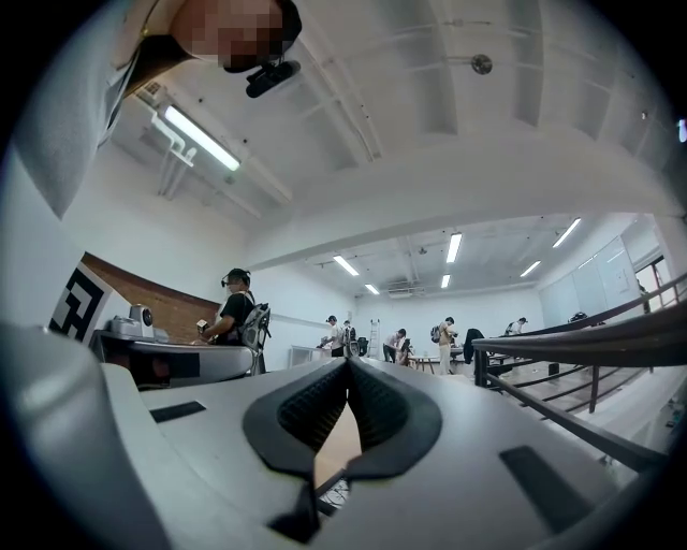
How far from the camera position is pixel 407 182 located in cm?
179.4

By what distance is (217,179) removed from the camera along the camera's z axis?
7.238ft

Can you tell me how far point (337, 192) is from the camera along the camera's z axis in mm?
2272

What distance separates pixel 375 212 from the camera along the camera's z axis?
1.87 meters

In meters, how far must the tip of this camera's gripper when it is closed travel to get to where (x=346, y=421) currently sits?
0.61

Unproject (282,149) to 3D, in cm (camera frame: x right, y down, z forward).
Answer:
(-99.2, -195.0, 201.6)

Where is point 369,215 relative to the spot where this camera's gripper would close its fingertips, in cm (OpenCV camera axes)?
(27.7, -80.1, 178.1)

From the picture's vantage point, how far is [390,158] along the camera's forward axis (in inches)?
80.46

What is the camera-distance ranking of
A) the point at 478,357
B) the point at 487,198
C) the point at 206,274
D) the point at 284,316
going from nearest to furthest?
the point at 478,357 → the point at 487,198 → the point at 206,274 → the point at 284,316

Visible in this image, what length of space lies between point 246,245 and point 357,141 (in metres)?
2.88

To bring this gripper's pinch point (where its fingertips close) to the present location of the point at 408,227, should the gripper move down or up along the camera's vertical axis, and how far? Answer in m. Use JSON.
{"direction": "up", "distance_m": 0.604}

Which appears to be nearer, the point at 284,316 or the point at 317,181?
the point at 317,181

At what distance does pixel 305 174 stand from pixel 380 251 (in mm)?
2900

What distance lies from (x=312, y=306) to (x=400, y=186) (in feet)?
13.80

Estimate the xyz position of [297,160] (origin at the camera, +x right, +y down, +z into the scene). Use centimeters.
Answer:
(-79.9, -187.2, 222.1)

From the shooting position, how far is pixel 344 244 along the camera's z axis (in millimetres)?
2085

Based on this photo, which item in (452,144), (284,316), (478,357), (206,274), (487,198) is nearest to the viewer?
(478,357)

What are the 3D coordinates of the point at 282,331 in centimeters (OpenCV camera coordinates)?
(-170.3, 143.3, 398.5)

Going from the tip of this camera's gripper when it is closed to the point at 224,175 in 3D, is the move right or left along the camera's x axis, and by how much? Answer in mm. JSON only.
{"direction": "left", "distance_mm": 1763}

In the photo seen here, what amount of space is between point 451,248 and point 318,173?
3041 mm

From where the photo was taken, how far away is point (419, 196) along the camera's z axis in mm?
1664

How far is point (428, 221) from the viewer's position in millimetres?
1578

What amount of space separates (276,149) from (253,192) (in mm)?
1044

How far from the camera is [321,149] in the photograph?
2062mm

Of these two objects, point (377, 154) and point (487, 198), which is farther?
point (377, 154)

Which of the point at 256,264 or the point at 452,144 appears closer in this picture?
the point at 452,144

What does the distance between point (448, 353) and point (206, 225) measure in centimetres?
595.6
